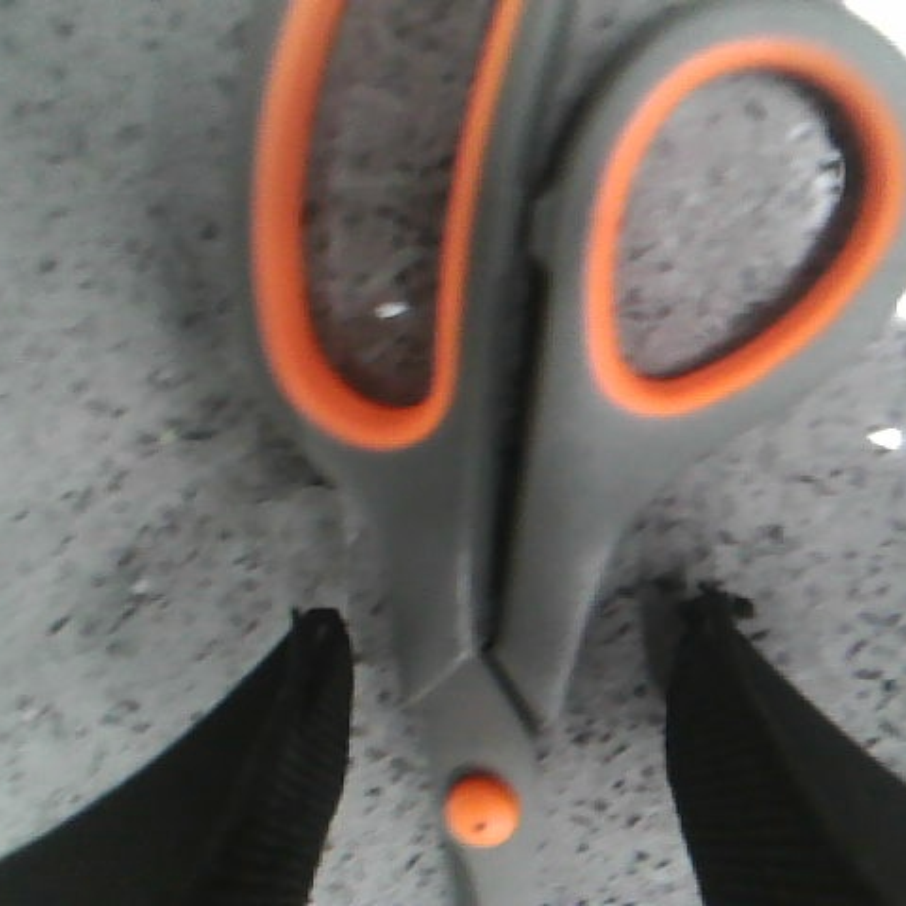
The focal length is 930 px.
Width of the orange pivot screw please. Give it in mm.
11 mm
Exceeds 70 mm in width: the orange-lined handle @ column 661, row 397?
No
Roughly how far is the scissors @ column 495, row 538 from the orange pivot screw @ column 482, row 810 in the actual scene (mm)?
39 mm
